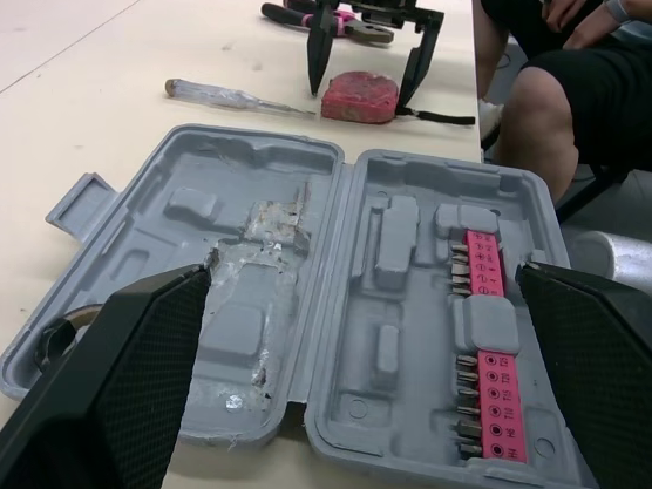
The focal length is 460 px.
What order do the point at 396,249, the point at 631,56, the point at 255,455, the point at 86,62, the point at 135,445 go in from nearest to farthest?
the point at 135,445 → the point at 255,455 → the point at 396,249 → the point at 86,62 → the point at 631,56

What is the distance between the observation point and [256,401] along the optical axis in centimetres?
19.1

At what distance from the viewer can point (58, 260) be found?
0.819ft

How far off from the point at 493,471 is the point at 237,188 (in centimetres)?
20.4

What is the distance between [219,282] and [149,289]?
0.522 ft

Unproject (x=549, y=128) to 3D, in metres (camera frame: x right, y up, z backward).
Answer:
(0.391, 0.204, -0.800)

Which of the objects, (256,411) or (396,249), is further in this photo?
(396,249)

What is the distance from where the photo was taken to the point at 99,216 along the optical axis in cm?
24.5

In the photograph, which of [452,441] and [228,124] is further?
[228,124]

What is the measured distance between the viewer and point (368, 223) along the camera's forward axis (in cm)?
26.5

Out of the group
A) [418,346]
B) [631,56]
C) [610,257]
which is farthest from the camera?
[631,56]

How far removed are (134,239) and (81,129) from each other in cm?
14.5

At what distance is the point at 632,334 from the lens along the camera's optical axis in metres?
0.066

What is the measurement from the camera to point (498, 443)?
17.4 cm

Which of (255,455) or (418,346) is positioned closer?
(255,455)

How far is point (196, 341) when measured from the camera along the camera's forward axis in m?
0.094

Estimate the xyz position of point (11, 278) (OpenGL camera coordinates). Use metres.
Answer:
(-0.164, -0.018, -0.239)

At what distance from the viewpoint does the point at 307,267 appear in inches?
9.52

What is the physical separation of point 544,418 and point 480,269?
7.6cm

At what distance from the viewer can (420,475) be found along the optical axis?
0.537 ft

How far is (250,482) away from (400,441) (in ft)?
0.196

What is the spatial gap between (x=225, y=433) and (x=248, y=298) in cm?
7.1

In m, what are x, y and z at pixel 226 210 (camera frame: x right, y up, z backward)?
(-0.058, 0.019, -0.267)
